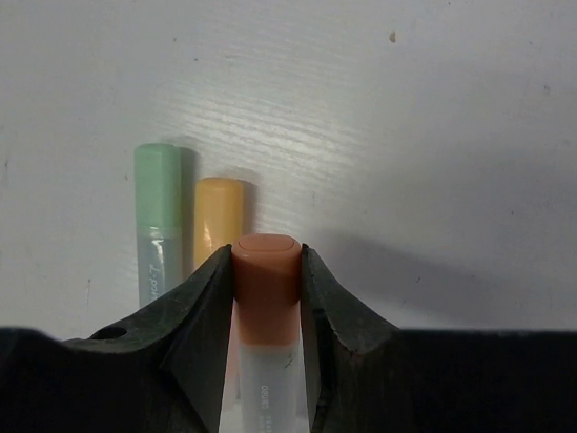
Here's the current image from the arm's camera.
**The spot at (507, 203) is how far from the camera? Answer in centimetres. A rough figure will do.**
18 cm

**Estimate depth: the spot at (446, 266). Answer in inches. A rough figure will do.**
7 in

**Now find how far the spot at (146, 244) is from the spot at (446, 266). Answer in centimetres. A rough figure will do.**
14 cm

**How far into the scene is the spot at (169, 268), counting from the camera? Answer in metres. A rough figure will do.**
0.20 m

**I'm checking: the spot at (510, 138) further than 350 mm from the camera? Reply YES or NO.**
NO

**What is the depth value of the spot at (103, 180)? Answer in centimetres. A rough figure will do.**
22 cm

